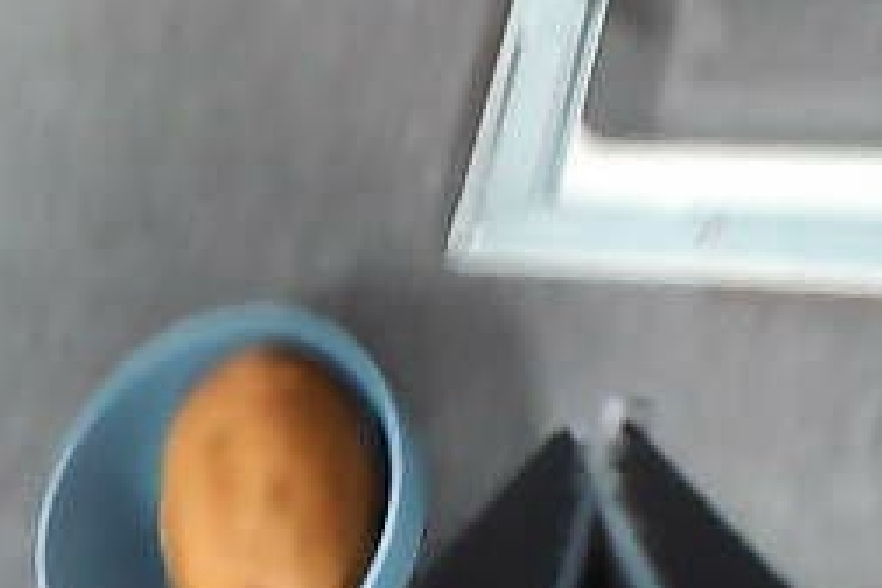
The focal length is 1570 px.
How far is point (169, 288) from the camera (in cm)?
56.3
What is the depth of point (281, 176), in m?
0.568
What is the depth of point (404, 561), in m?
0.452
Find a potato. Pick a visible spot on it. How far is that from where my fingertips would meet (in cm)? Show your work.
Where the fingertips would meet: at (607, 464), depth ≈ 13.4 cm
Potato: at (267, 460), depth ≈ 45.6 cm
Forward = object depth - fingertip depth = 45.6 - 13.4 = 32.2 cm
Right of the fingertips ≈ -9.8 cm
Down from the fingertips ≈ 6.1 cm
Total distance = √(forward² + right² + down²) = √(32.2² + (-9.8)² + 6.1²) = 34.2 cm
